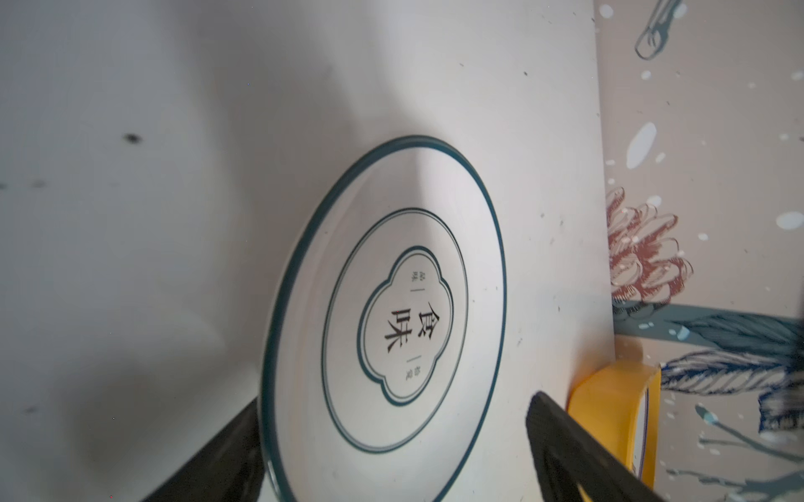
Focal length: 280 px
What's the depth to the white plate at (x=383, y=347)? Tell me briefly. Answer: About 14.3 cm.
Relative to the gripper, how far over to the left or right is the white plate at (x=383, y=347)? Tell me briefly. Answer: About 0.7 cm left, I think.
